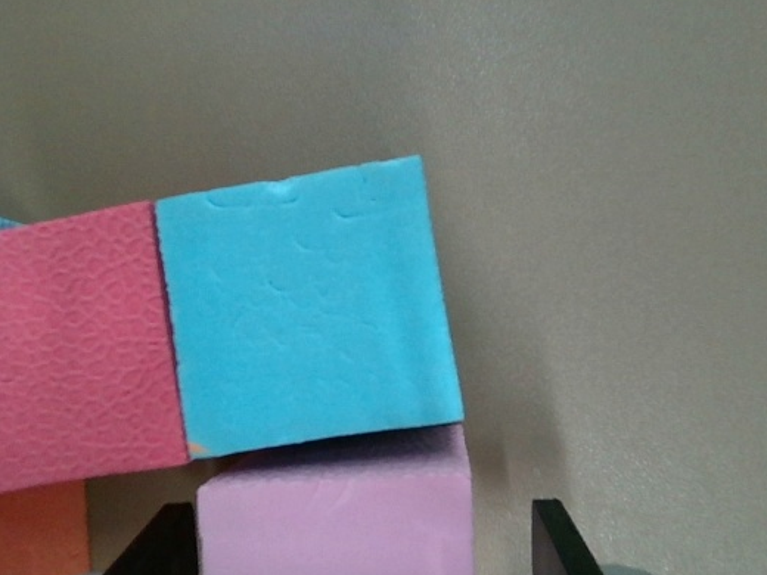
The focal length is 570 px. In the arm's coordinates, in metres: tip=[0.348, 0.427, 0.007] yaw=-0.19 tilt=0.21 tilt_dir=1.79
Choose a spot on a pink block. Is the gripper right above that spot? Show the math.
Pink block: at (53, 384)
Going straight down, the gripper lands at: (365, 509)
Offset right in the image ≈ -0.065 m
Offset up in the image ≈ 0.040 m
Image right, in the arm's axes = (cos(yaw), sin(yaw)) = (cos(-0.19), sin(-0.19)) = (0.982, -0.189)
Image up, in the arm's axes = (-sin(yaw), cos(yaw)) = (0.189, 0.982)
Move = offset right × image right + offset up × image up = -0.065 × (0.982, -0.189) + 0.040 × (0.189, 0.982) = (-0.056, 0.052) m
Target = tip + move = (0.348, 0.427) + (-0.056, 0.052) = (0.292, 0.479) m
Length of the move = √((-0.056)² + 0.052²) = 0.076 m
Lined up (within 0.02 m)? 0.076 ≥ 0.02, so no
